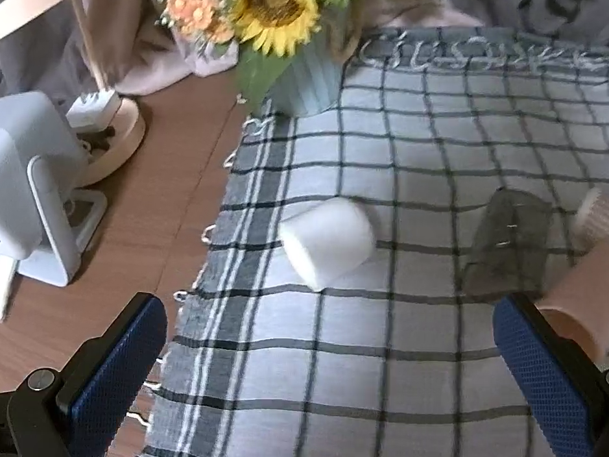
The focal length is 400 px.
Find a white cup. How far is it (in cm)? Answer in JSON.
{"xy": [328, 241], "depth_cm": 32.5}
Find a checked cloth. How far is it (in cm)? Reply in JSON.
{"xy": [360, 411], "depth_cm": 27.5}
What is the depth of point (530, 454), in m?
0.23
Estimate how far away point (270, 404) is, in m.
0.28
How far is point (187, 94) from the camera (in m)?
0.62
